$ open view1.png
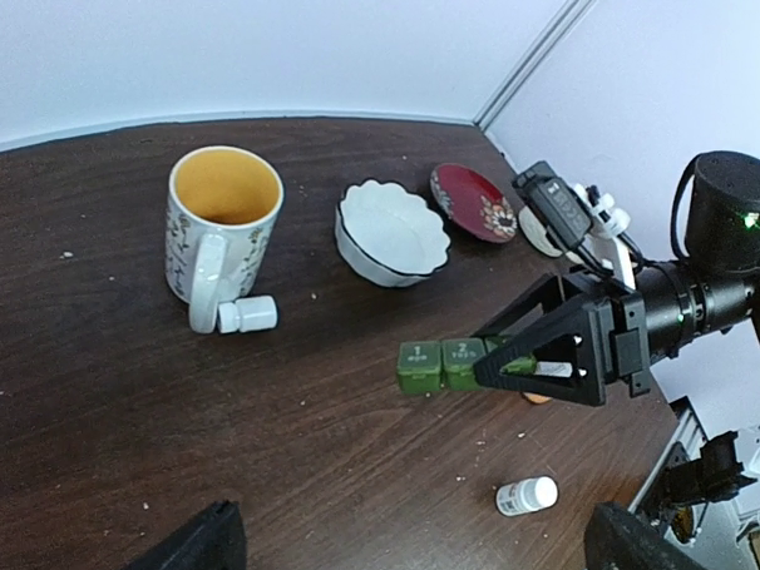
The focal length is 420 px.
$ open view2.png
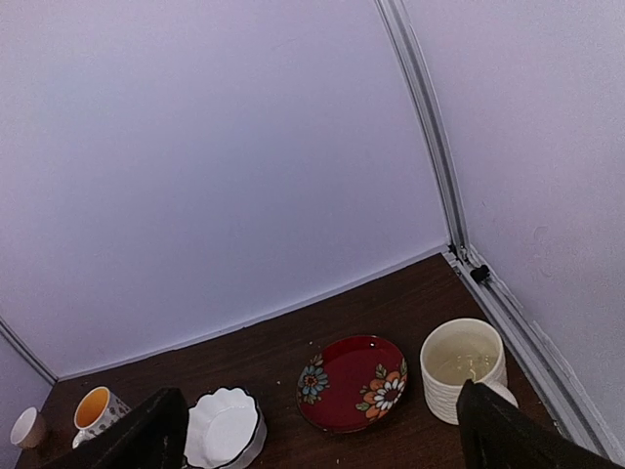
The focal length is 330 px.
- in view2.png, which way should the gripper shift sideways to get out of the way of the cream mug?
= left
